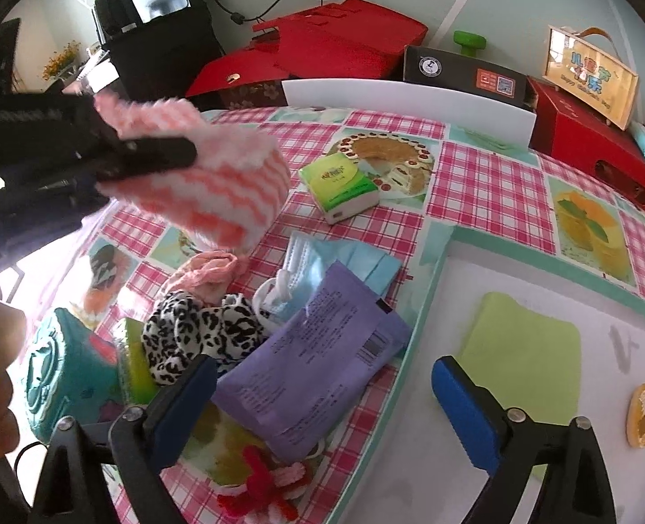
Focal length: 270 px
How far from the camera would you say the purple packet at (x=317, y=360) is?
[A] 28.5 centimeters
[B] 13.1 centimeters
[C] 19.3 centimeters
B
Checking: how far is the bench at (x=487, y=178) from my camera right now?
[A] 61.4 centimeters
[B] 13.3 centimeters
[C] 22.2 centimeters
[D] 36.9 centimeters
C
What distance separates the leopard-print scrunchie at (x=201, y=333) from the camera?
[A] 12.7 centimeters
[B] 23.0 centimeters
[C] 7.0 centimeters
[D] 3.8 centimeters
A
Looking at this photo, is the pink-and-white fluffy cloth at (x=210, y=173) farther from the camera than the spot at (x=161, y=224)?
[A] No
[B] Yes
A
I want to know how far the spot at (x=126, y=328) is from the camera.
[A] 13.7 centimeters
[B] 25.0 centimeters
A
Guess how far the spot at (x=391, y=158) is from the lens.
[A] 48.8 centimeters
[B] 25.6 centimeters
B
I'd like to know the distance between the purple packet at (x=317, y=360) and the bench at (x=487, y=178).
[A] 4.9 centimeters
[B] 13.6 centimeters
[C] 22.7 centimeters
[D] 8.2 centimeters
C
